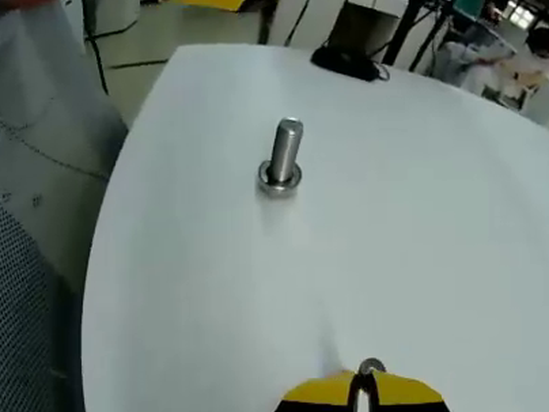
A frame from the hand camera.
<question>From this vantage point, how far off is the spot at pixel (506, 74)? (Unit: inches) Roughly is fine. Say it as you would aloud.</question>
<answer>fifty-three inches</answer>
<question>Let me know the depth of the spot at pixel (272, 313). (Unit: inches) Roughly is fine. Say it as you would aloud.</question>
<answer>seven inches</answer>
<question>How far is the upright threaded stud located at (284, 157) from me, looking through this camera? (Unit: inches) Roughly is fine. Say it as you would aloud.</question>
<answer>eight inches</answer>
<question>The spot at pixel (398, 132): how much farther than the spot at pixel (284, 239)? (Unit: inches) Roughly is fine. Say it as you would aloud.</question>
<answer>five inches</answer>
